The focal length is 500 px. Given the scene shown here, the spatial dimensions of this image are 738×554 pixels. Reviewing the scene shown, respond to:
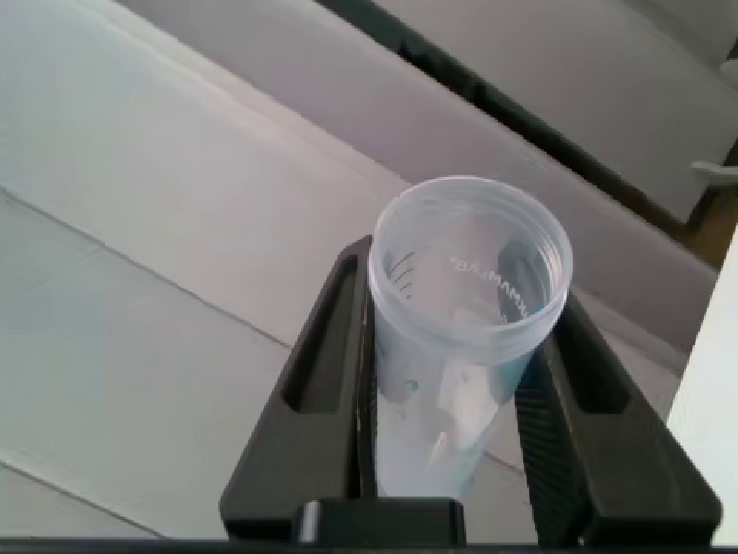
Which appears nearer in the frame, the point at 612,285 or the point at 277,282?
the point at 277,282

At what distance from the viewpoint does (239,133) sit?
786mm

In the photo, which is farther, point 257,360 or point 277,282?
point 257,360

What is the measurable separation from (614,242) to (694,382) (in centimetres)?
75.9

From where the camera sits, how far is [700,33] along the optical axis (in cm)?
167.9

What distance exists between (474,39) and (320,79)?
55.5cm

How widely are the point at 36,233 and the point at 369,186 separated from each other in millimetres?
686

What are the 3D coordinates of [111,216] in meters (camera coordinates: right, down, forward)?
(-0.490, -0.116, 0.966)

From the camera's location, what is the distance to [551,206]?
3.268 feet

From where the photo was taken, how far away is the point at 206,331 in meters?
1.03

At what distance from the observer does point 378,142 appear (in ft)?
3.35

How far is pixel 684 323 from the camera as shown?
1071 mm

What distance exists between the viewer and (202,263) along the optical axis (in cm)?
97.3

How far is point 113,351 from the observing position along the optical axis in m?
0.98

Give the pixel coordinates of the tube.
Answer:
(469, 293)

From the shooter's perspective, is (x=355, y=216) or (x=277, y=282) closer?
(x=355, y=216)

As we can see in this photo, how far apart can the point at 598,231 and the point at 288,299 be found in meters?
0.65

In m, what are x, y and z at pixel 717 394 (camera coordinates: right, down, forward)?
(0.220, 0.074, 0.302)
